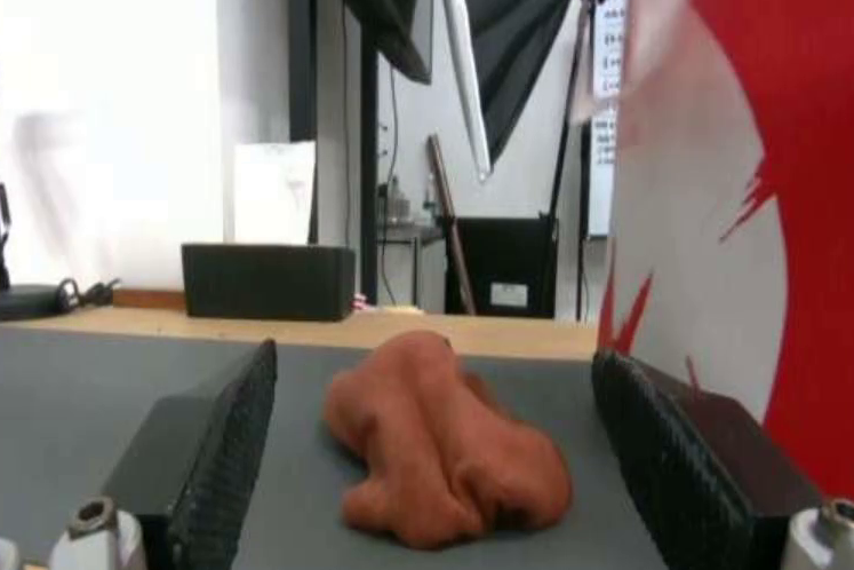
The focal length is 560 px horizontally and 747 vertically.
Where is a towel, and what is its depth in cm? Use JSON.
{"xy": [438, 443], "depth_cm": 27.4}
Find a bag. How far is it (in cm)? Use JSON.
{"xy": [811, 230], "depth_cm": 21.4}
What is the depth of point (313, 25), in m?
0.955
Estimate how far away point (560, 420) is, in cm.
40.4
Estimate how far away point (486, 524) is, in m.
0.252
